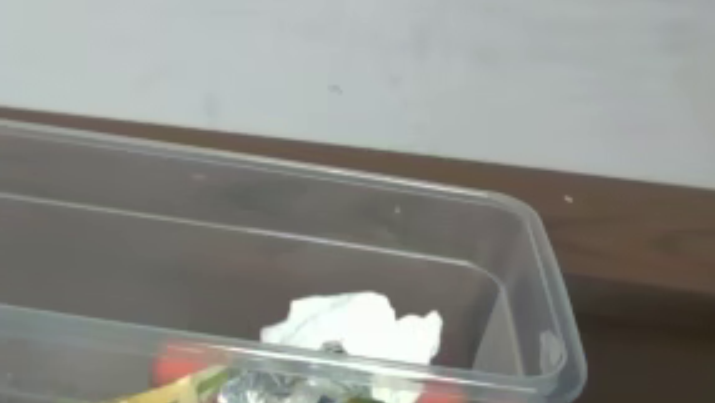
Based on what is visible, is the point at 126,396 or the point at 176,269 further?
the point at 176,269

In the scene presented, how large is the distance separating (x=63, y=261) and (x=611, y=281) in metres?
0.31

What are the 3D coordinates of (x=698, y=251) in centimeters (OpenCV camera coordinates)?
(22.9, 3.4, 55.1)

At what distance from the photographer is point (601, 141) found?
2.056 ft

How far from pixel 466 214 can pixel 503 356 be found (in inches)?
2.54

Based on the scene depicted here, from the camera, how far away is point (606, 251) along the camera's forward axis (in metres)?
0.53

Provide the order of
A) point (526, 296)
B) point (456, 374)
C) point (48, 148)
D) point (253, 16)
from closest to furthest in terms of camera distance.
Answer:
point (456, 374) → point (526, 296) → point (48, 148) → point (253, 16)

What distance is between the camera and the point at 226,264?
1.192 ft

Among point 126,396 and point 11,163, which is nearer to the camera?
point 126,396

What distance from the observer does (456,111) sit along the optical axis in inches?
24.15

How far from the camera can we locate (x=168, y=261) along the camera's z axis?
36.3 centimetres

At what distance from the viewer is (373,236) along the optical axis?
1.164 feet

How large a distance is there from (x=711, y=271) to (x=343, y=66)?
0.936ft

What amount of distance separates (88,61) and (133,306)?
279mm

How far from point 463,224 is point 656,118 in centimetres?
33.1

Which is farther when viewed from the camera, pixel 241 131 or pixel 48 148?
pixel 241 131

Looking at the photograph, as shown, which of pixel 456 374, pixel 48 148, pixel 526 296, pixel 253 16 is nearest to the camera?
pixel 456 374

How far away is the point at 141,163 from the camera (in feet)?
1.14

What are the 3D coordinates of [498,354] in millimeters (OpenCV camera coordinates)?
(56, 61, 322)

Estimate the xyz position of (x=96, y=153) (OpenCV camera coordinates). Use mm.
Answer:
(-112, -20, 347)

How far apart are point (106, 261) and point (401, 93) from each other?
0.30m

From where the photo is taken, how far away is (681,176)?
2.104 ft

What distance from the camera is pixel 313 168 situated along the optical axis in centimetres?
34.8
